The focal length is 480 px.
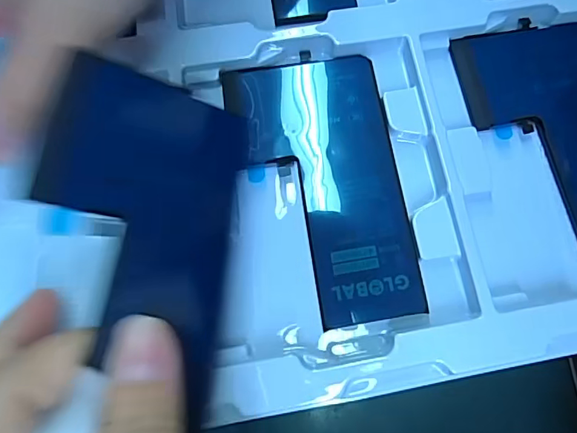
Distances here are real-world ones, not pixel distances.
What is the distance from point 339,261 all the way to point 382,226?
0.021 metres

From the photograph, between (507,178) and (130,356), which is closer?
(130,356)

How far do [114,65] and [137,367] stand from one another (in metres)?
0.083

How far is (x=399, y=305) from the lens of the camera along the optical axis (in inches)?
7.13

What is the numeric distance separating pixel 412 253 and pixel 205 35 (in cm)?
12.5

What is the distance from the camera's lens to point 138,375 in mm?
134

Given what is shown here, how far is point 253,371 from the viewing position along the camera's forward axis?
0.174 metres

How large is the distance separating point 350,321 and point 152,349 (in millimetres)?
73

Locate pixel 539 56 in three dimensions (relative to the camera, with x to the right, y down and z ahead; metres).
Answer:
(0.113, -0.071, 0.197)

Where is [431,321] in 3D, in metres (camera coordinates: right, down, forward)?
(0.054, 0.038, 0.181)

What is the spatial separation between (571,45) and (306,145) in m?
0.128

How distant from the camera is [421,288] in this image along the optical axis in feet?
0.597

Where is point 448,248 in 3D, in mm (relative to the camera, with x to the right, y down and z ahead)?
(62, 12, 183)

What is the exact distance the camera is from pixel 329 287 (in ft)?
0.608

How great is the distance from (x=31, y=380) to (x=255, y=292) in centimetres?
7.6

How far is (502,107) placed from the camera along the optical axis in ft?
0.639

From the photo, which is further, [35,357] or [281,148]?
[281,148]

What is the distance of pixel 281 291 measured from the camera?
0.612 ft

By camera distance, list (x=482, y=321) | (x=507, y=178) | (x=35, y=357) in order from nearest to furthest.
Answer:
(x=35, y=357)
(x=482, y=321)
(x=507, y=178)

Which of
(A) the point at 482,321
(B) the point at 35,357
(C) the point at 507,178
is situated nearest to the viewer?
(B) the point at 35,357

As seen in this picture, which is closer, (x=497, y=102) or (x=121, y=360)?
(x=121, y=360)

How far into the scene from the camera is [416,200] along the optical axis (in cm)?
19.6

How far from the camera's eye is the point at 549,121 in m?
0.189
